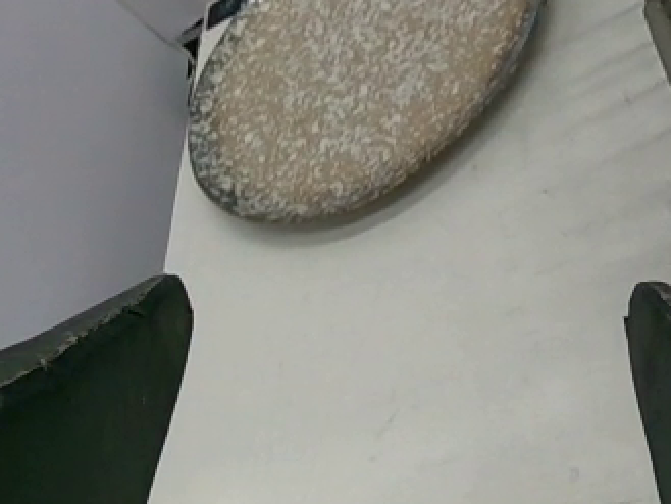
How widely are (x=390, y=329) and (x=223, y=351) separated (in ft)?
0.37

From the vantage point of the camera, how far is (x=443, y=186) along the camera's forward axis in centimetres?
42.9

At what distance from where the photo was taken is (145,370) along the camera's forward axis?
13.6 cm

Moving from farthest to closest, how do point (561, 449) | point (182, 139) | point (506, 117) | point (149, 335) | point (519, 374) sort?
point (182, 139) > point (506, 117) > point (519, 374) > point (561, 449) > point (149, 335)

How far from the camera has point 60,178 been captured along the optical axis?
0.55 metres

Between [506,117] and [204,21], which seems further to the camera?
[204,21]

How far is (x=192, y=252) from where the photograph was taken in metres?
0.53

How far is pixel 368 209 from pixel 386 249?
1.31 inches

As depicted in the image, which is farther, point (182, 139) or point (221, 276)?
point (182, 139)

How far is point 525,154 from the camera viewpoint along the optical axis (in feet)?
1.33

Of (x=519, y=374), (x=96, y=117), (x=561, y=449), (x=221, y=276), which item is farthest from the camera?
(x=96, y=117)

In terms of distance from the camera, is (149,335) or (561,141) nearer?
(149,335)

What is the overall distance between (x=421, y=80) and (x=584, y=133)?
0.383 ft

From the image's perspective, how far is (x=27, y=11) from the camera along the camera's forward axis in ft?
1.91

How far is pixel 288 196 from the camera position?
48.5 centimetres

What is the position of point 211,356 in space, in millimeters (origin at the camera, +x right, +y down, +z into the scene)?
(-70, 59, 475)

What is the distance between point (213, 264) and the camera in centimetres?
51.4

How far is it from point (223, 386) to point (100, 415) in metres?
0.34

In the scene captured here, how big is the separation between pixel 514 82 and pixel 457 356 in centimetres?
16.0

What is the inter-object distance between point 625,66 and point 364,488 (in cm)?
24.4

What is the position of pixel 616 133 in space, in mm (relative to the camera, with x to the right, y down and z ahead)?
(138, -58, 377)

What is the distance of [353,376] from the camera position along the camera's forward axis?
1.329ft

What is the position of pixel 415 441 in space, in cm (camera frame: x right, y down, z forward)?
(3.7, 8.6, 36.6)
